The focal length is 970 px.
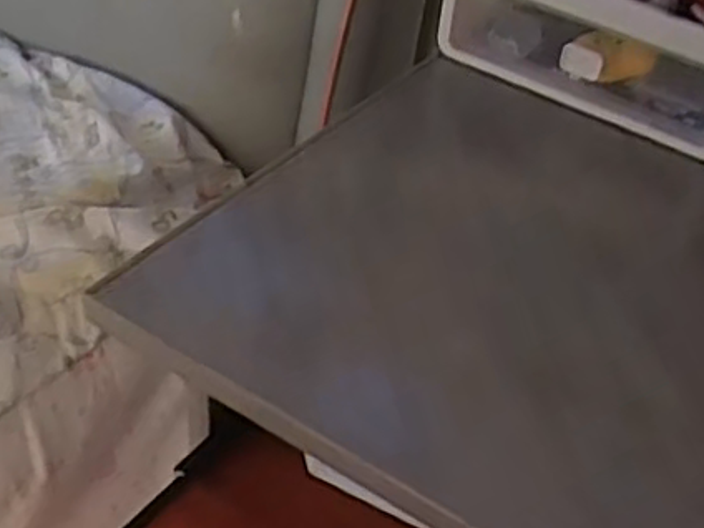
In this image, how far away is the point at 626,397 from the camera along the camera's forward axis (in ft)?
1.682

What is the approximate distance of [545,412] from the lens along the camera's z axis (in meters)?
0.498

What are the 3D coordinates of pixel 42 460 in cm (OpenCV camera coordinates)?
(-25.7, 16.4, 81.2)

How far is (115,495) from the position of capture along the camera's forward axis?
902mm

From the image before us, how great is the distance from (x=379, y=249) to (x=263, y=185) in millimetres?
100

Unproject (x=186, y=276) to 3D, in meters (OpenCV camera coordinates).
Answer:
(-0.092, 0.007, 0.547)

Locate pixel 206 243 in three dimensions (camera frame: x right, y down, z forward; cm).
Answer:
(-8.5, -1.2, 57.4)

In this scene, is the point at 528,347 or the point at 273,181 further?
the point at 273,181

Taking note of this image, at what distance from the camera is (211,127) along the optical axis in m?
1.045

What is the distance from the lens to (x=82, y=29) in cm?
106.0

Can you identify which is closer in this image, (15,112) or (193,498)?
(193,498)

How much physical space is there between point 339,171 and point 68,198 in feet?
1.061

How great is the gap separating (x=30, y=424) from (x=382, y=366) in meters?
0.411

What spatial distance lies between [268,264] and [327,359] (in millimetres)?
80

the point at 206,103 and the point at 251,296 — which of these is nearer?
the point at 251,296

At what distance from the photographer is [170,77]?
1.038 metres

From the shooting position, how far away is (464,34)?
2.573ft

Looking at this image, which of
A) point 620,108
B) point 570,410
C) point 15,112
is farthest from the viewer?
point 15,112

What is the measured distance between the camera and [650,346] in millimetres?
551

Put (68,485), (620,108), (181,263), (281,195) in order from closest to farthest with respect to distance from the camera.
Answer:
(181,263) → (281,195) → (620,108) → (68,485)

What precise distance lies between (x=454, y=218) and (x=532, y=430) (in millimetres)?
175

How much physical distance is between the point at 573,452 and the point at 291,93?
593 millimetres

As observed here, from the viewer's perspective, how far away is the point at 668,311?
584 millimetres
